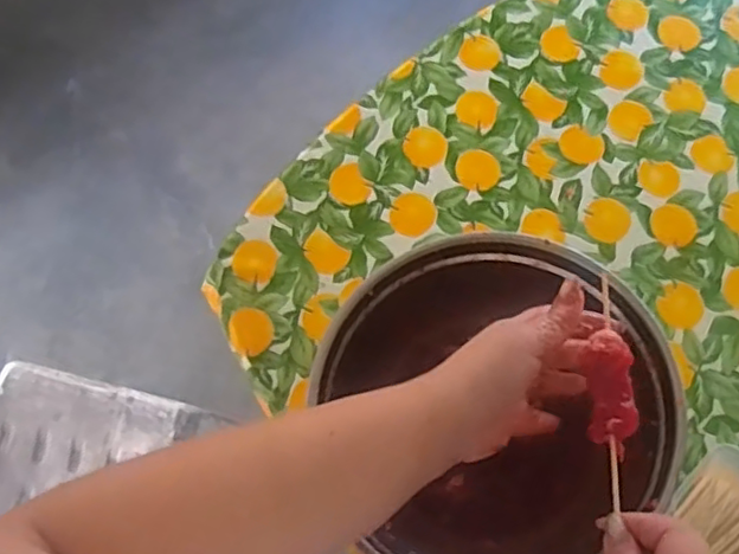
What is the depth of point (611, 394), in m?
0.44
